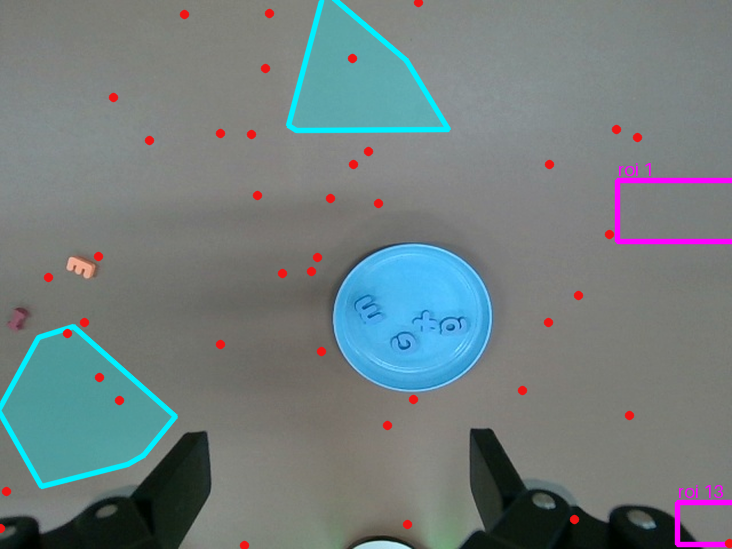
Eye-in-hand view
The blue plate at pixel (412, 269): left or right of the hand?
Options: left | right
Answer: right
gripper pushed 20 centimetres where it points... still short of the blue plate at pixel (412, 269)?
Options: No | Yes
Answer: Yes
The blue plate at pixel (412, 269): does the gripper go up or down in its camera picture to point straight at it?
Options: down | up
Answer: up
